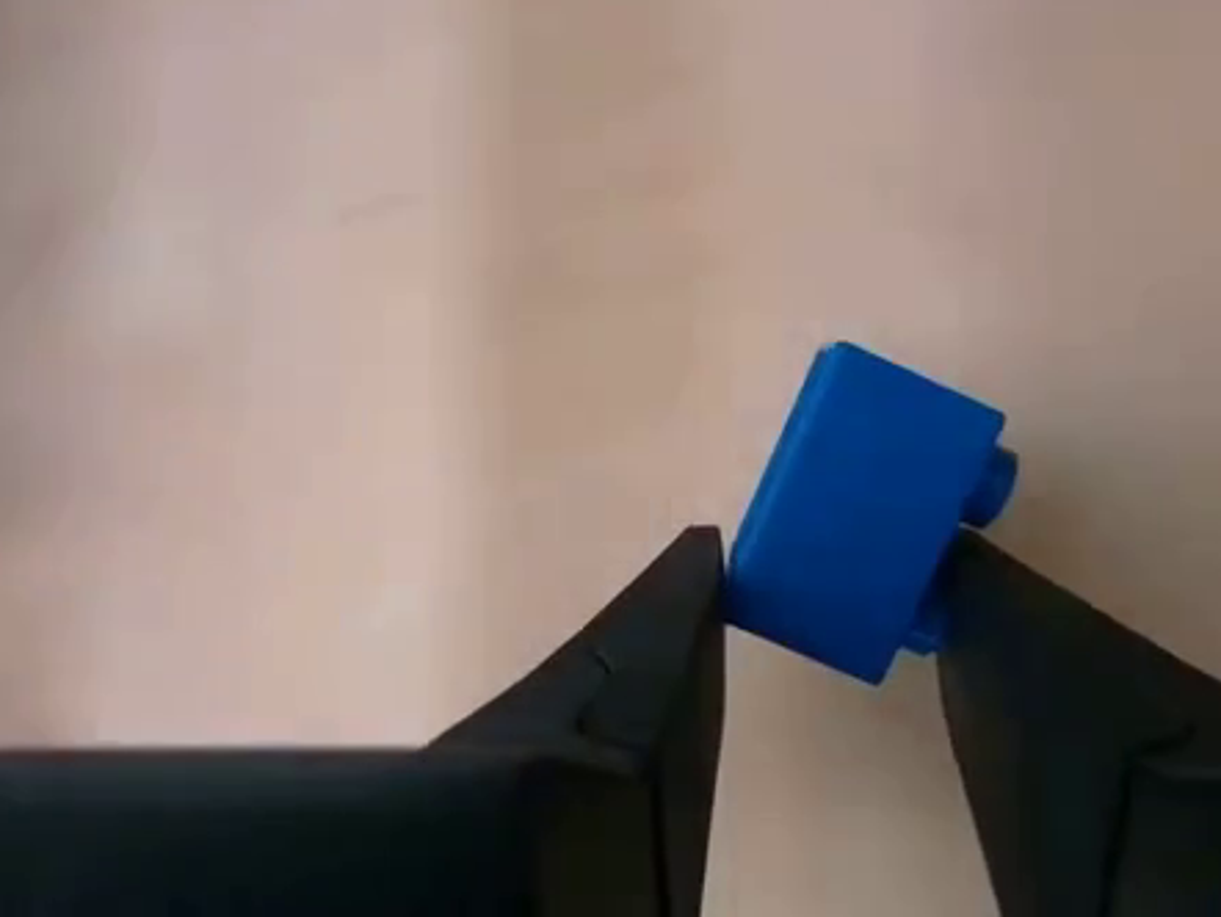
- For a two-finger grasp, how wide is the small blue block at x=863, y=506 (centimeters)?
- 2.2 centimeters
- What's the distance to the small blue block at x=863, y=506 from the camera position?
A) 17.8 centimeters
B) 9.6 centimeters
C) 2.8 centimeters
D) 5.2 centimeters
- B) 9.6 centimeters
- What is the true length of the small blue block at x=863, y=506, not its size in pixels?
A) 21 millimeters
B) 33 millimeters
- B) 33 millimeters
